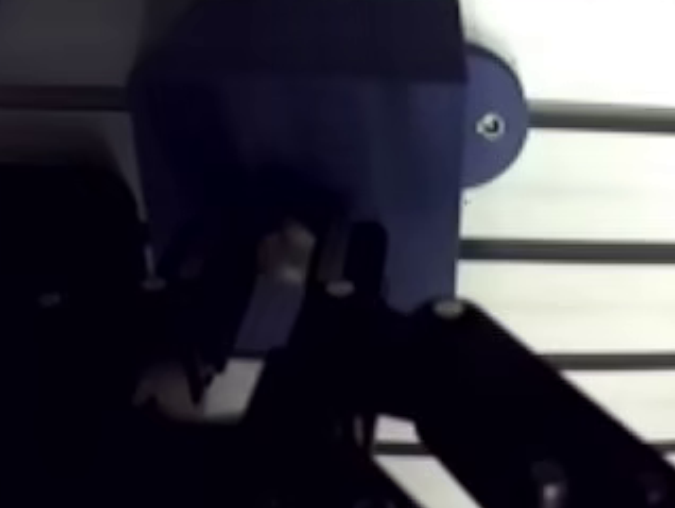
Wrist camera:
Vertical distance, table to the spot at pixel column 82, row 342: 14 centimeters
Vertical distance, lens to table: 23 centimeters
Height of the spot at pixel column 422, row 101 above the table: 7 centimeters
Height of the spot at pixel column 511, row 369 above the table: 14 centimeters
